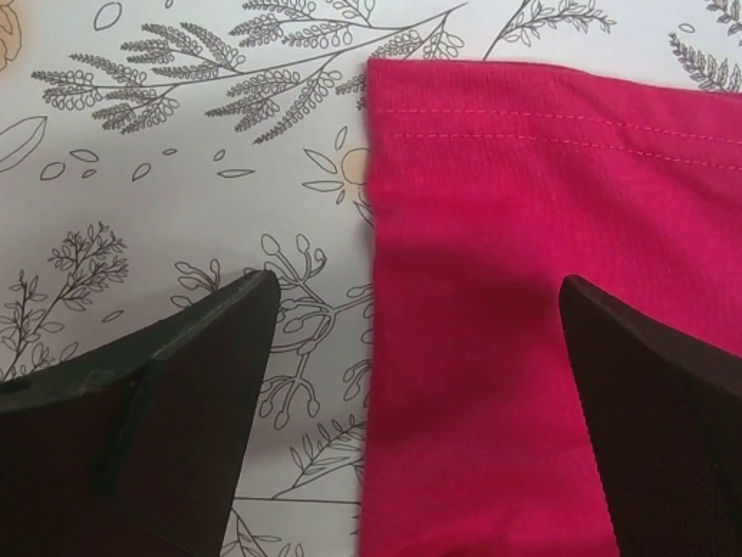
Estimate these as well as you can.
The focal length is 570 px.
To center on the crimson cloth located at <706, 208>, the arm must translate right.
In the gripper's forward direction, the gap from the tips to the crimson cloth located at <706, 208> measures 2.7 cm.
